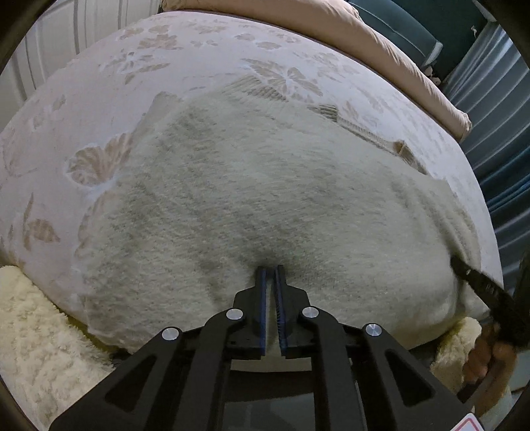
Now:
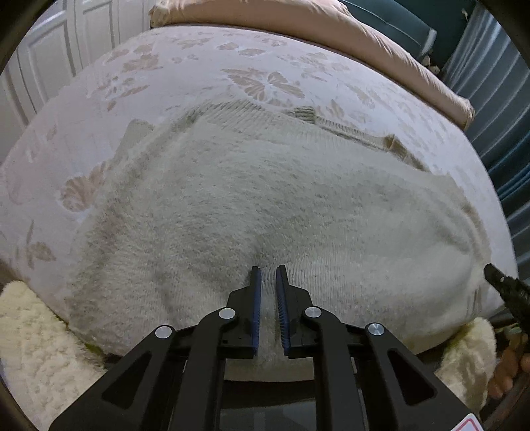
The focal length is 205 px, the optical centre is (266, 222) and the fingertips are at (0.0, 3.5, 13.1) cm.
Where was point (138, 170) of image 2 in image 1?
[168, 143]
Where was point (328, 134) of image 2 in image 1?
[347, 133]
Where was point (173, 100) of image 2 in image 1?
[196, 81]
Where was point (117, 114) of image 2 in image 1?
[136, 88]
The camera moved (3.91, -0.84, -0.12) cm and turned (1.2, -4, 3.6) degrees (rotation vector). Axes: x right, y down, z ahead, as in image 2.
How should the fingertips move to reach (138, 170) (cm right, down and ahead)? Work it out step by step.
In image 1: (168, 143)
Lens distortion: too large to triangulate
Estimated depth ≈ 13.6 cm
Right of the camera ≈ -10.1 cm
Down from the camera ≈ -4.1 cm
From the fingertips = (right, down, depth) − fingertips = (-10.1, -4.1, 13.6) − (0.0, 3.5, 13.1) = (-10.1, -7.6, 0.5) cm
Between the fingers? no
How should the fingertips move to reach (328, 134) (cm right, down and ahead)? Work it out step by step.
In image 1: (347, 133)
Lens distortion: too large to triangulate
Estimated depth ≈ 22.3 cm
Right of the camera ≈ 7.4 cm
Down from the camera ≈ -10.6 cm
From the fingertips = (right, down, depth) − fingertips = (7.4, -10.6, 22.3) − (0.0, 3.5, 13.1) = (7.4, -14.1, 9.2) cm
Between the fingers? no
